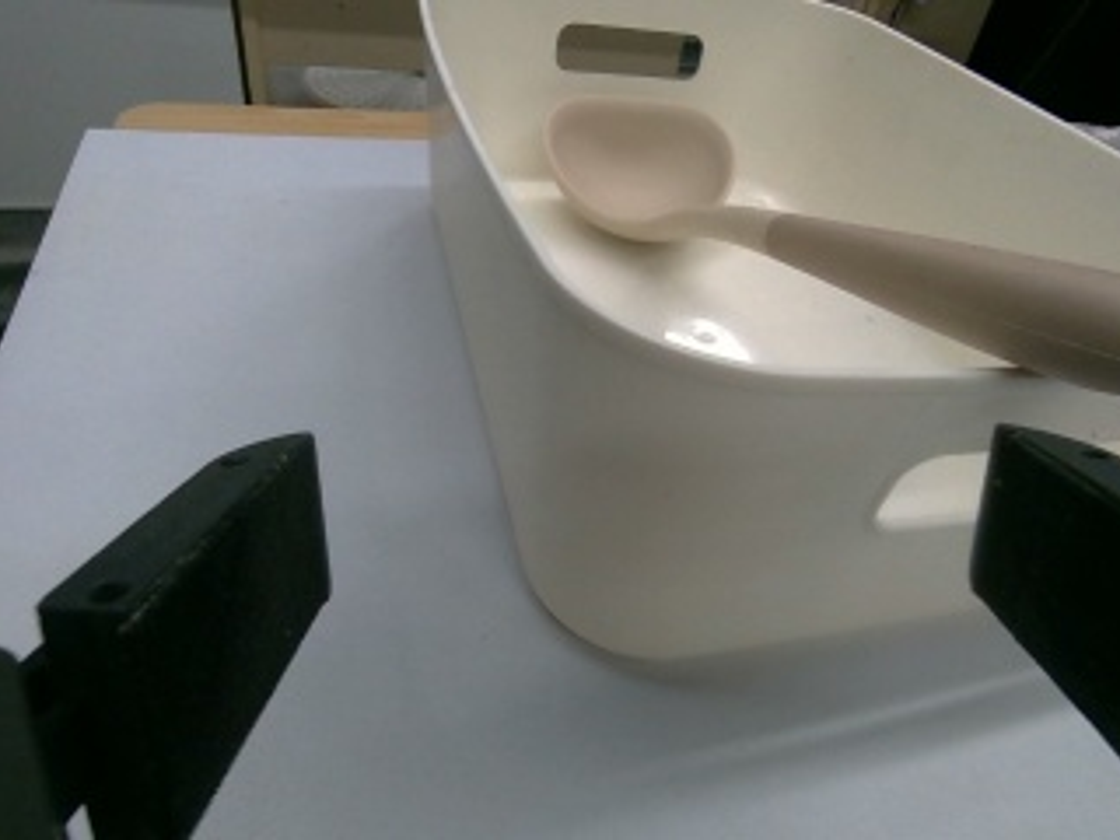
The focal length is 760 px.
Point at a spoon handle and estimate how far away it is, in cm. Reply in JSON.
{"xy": [1097, 327], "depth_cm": 10.5}
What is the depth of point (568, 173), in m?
0.32
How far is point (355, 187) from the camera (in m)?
0.34
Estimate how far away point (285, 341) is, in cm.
25.2
